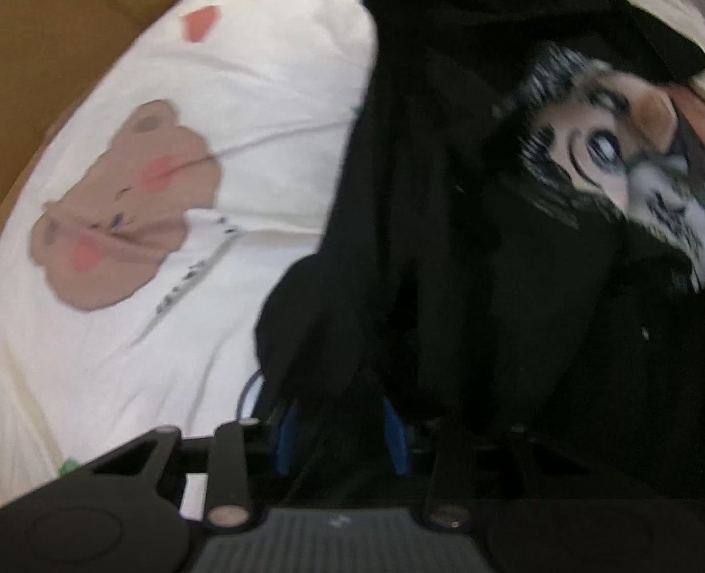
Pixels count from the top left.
### what is distance between the spot at pixel (x=247, y=84) and the spot at pixel (x=108, y=114)
Measure in centimetres.
It's about 18cm.

### i need the depth for the spot at pixel (x=108, y=114)
Measure in centimetres.
31cm, roughly.

### What's the range from the camera to the spot at pixel (x=247, y=84)? Measure in centimetres.
Estimated at 28cm.

### Tell me how far into the scene the spot at pixel (x=227, y=106) sits, measured from the camera. Measure in centimetres.
Approximately 27cm.

### Camera-to-spot at pixel (x=97, y=359) range? Measure in centimetres.
Looks like 24cm.

### Depth difference? the spot at pixel (x=94, y=168) vs. the spot at pixel (x=556, y=113). Measure in centimetres.
By about 13cm.

